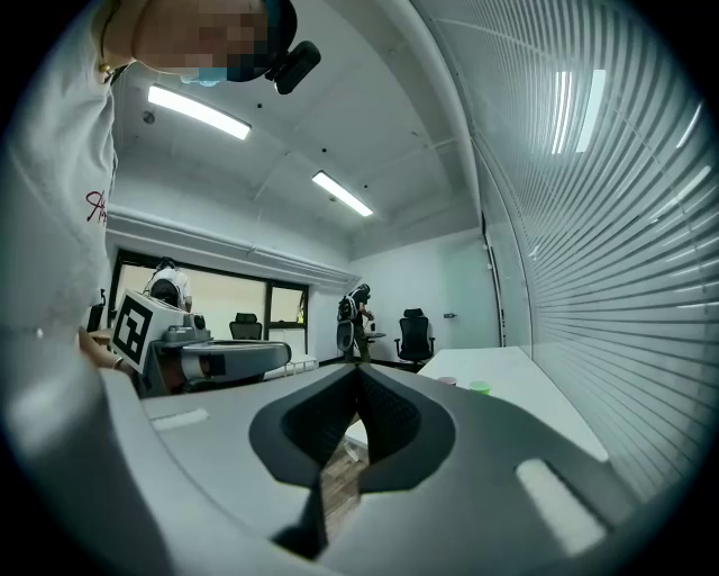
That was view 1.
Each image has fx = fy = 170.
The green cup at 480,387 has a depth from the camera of 1.4 feet.
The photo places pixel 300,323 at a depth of 12.1 feet.
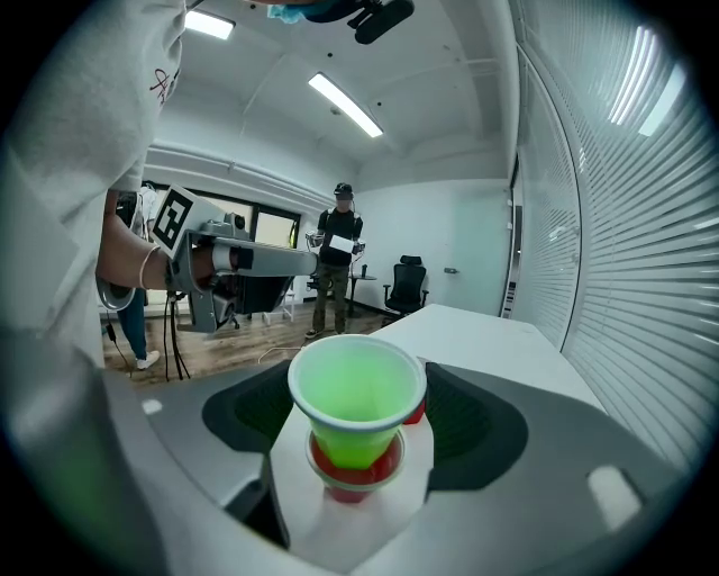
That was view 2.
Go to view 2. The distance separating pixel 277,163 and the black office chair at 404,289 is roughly 10.1 feet.
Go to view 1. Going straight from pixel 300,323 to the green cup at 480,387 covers 12.4 feet.
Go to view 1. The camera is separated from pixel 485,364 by 2.7 feet.
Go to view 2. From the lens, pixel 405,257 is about 9.4 feet away.
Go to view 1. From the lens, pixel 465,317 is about 9.0 feet away.
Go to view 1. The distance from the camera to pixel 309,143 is 6.7 feet.
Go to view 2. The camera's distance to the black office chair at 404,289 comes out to 9.0 feet.
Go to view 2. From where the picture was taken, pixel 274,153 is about 7.6 feet away.
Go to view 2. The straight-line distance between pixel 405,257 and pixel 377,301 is 3.5 feet.
